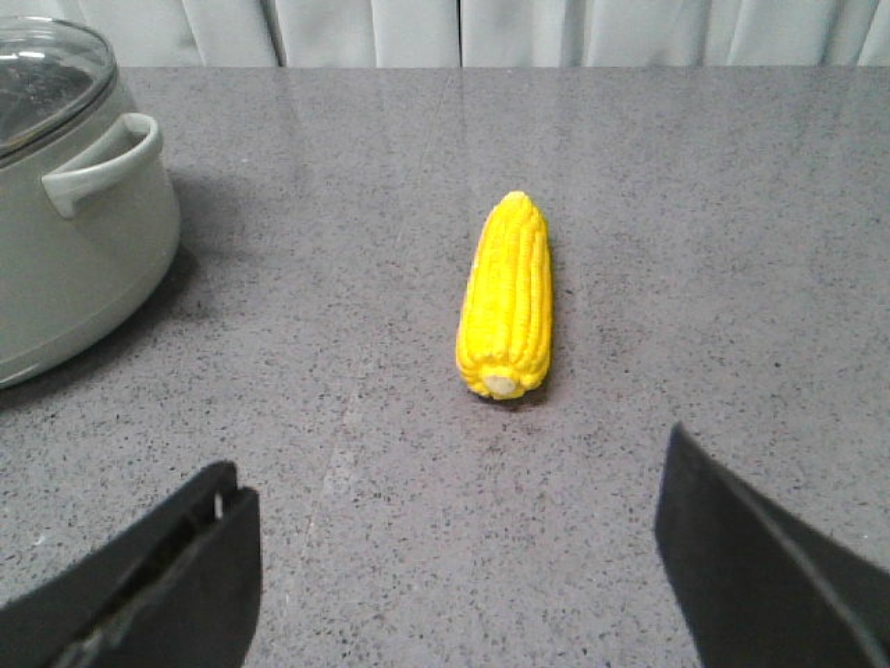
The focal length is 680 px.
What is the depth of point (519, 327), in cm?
35.9
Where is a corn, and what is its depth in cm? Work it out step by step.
Position in the image: (506, 297)
Edge pixels: (465, 295), (552, 295)
Apparent span = 552 - 465 = 87 px
Real span ≈ 5.1 cm
Distance from the camera = focal length × real span / apparent span = 680 × 5.1 / 87 = 39.9 cm
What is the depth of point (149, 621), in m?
0.079
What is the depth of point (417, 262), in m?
0.477
